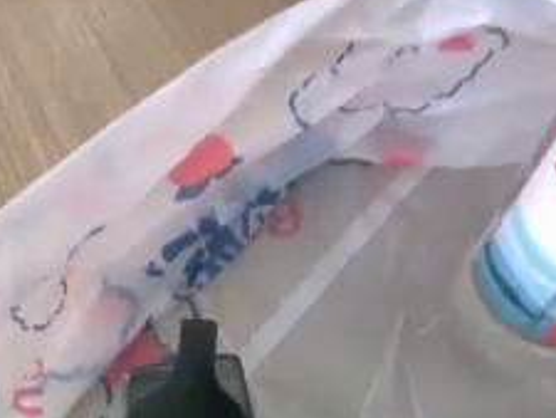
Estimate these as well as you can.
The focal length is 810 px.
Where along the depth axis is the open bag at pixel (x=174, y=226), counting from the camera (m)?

The open bag at pixel (x=174, y=226) sits about 0.329 meters away.

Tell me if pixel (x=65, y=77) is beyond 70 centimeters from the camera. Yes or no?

no

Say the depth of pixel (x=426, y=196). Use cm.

It's about 36.9 centimeters away.

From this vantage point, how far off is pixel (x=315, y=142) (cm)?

Somewhere near 34.9 centimeters.

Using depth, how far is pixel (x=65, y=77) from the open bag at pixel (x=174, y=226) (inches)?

I get 4.3 inches.

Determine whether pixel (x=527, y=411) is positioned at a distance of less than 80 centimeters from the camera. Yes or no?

yes

